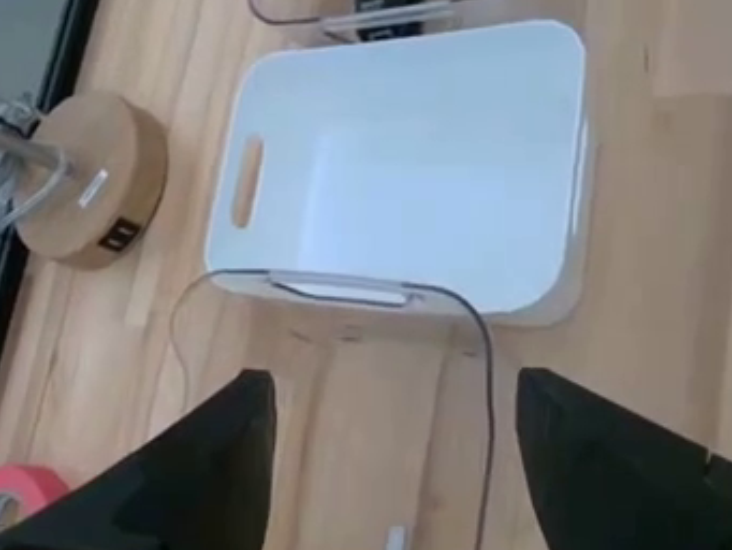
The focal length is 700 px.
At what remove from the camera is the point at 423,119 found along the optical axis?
0.42 m

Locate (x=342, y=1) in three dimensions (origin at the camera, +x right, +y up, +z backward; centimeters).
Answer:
(-1.7, 19.4, -49.5)

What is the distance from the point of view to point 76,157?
0.54m

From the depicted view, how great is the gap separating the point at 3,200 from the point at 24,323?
10.2 centimetres

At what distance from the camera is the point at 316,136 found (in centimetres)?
45.6

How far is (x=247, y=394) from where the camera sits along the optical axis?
9.5cm

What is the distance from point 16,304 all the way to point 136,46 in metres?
0.24

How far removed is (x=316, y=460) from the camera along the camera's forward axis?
0.41 meters

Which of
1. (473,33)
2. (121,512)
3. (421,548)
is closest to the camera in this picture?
(121,512)

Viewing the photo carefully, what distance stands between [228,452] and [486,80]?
0.34 metres

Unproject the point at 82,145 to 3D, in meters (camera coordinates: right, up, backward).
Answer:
(-0.222, 0.101, -0.535)

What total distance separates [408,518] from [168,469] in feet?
1.09

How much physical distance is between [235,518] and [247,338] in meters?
0.39

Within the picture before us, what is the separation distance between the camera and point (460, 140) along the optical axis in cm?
41.8

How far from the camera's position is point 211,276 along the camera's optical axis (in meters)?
0.35

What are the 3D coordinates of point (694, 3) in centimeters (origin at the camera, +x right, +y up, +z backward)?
(17.7, 14.6, -38.2)

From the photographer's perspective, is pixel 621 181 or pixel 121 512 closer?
pixel 121 512

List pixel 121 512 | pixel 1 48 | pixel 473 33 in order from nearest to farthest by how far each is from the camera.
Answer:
pixel 121 512 < pixel 473 33 < pixel 1 48

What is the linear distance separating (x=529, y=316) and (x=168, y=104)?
1.149 ft

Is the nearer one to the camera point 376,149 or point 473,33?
point 473,33

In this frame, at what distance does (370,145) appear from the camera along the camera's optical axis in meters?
0.45

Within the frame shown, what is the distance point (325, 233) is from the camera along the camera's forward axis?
444mm

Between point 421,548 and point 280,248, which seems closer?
point 421,548
